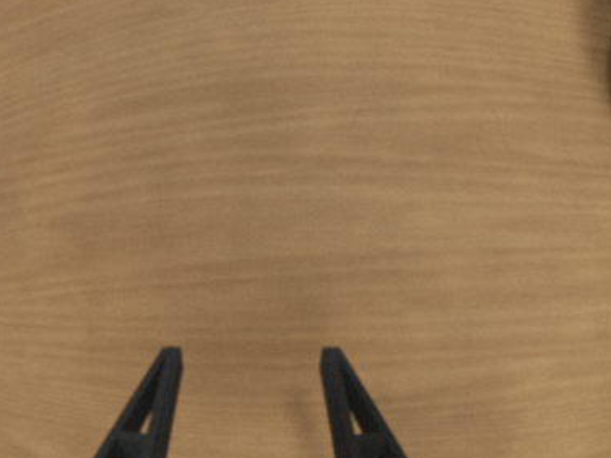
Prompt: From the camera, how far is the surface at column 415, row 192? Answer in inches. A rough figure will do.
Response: Approximately 7 inches.

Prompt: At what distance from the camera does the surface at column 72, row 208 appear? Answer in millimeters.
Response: Maybe 175 millimeters.

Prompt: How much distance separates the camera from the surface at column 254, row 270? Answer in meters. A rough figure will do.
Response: Estimated at 0.17 meters.

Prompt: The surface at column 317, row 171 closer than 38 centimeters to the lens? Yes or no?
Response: Yes.

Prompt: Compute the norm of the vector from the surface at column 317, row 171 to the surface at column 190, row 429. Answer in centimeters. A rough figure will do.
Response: Straight line: 13 centimeters.

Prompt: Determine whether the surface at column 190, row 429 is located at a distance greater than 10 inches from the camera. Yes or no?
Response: No.

